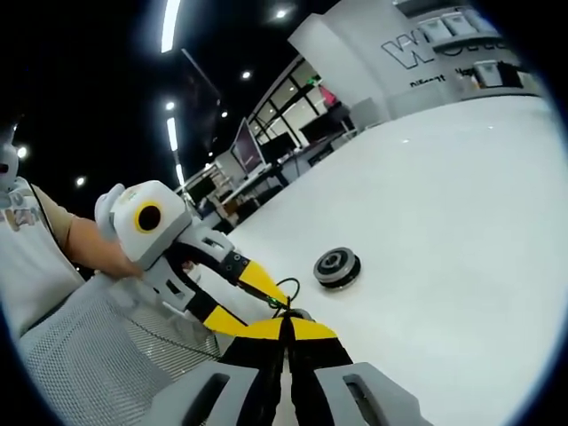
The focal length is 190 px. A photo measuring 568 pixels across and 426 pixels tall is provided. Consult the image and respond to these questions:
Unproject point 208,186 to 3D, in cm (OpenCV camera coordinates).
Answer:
(-137.0, -65.3, 303.4)

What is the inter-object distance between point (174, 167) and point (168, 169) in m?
0.154

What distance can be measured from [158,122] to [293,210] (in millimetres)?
2865

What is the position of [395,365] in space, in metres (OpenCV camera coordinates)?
(0.066, 0.085, 0.075)

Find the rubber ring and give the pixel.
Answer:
(286, 287)

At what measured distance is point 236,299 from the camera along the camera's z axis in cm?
24.4

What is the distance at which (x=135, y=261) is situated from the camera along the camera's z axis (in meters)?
0.119

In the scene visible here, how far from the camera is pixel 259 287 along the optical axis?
141 mm

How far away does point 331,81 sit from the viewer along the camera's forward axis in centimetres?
165.0

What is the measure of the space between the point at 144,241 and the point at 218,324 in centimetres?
9.1

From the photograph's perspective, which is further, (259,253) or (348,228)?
(259,253)

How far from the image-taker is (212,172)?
13.191 feet

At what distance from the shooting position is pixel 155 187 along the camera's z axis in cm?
13.0

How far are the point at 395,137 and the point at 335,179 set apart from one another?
10.53 inches

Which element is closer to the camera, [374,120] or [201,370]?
[201,370]

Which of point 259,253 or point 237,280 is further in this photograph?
point 259,253

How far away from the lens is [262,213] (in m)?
0.575

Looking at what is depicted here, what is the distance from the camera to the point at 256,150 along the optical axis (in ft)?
2.415
